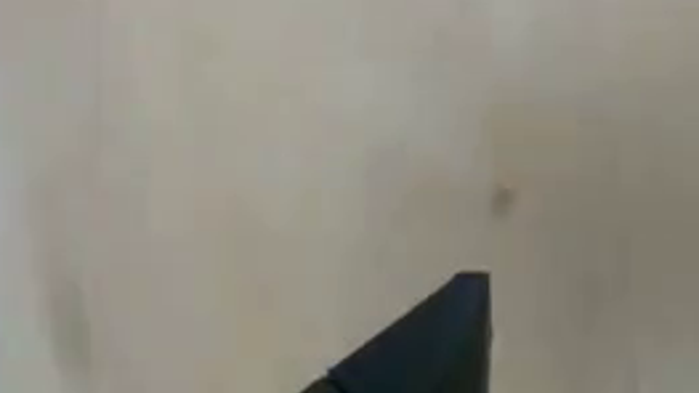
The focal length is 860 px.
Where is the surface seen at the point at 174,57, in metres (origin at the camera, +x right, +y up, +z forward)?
(-0.028, 0.023, 0.149)

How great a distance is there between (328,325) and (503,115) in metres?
0.047

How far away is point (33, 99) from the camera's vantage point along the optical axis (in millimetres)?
162

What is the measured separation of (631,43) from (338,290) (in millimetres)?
62

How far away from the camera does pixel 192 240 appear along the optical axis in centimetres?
15.4

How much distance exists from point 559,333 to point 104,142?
0.277ft

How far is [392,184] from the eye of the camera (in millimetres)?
137

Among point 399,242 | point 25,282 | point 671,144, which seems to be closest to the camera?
point 671,144

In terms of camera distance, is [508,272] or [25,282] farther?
[25,282]

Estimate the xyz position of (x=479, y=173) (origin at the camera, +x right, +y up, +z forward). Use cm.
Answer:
(2.0, 0.3, 13.1)

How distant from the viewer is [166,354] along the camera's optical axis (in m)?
0.161

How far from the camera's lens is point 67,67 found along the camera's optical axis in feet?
0.518

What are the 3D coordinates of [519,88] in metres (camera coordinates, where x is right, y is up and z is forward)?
(0.025, 0.016, 0.126)

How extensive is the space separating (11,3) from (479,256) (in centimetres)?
9.3

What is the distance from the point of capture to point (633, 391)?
0.127 m

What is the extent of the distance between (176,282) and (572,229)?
0.070 meters

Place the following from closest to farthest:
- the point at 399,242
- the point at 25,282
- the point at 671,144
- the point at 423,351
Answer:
1. the point at 423,351
2. the point at 671,144
3. the point at 399,242
4. the point at 25,282

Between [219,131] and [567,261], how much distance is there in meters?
0.061

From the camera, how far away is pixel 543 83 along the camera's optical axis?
0.407ft

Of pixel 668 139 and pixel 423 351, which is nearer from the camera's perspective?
pixel 423 351

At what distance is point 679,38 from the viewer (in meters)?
0.115

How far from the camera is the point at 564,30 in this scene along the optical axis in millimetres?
121
